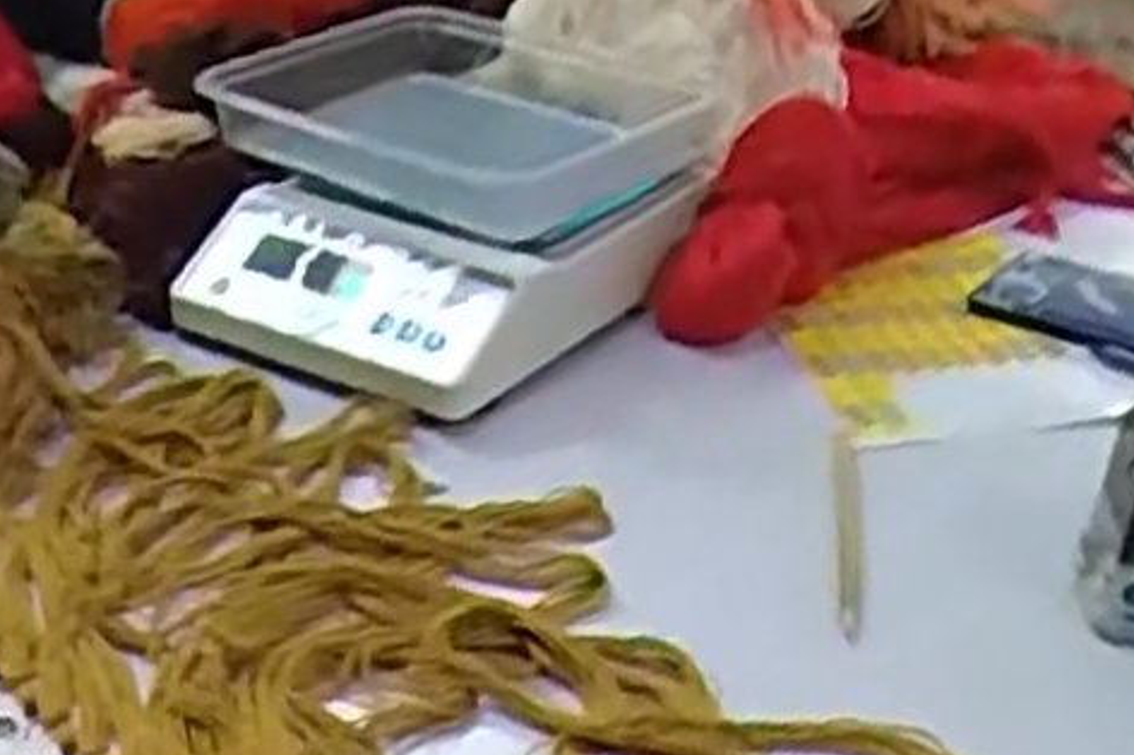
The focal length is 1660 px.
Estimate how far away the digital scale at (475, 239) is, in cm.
89.0
